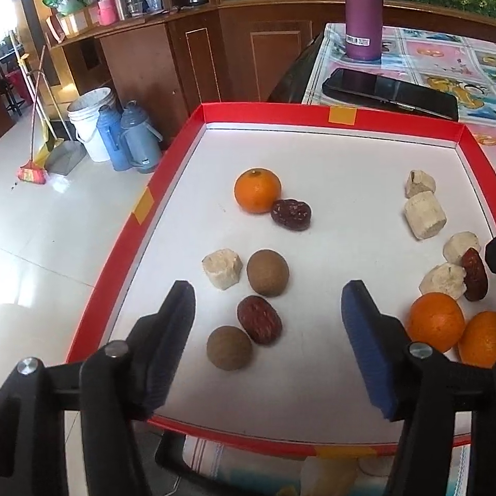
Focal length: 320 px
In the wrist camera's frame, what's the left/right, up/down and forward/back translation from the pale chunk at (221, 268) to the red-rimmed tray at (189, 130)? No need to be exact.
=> left: 0.04 m, then up: 0.10 m, then forward: 0.10 m
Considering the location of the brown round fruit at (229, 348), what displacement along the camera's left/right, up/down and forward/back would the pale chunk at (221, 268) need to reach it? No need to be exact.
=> right: 0.01 m, then down: 0.03 m, then back: 0.03 m
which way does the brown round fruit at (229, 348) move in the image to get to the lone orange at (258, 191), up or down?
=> up
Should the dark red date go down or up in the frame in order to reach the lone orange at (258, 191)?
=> up
